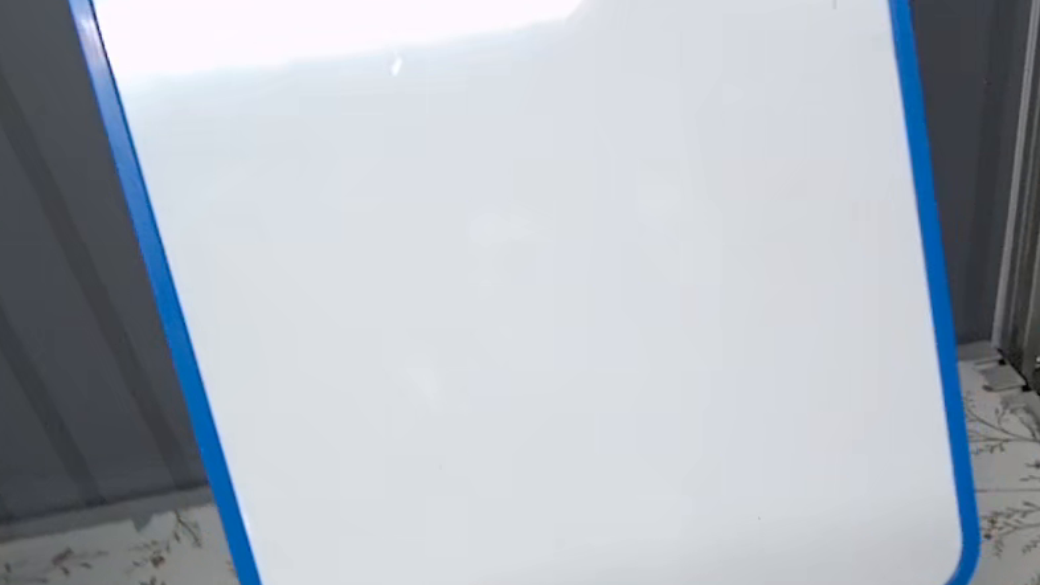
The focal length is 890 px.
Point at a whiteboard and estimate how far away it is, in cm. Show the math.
Pixel: (507, 200)
Edge pixels: (134, 220), (905, 9)
Span in pixels = √((905 - 134)² + (220 - 9)²) = 799 px
Real span ≈ 20.8 cm
Depth = focal length · real span / span in pixels = 890 · 20.8 / 799 = 23.2 cm
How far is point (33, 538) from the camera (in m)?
0.508
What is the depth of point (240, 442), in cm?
23.4
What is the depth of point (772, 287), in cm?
24.8
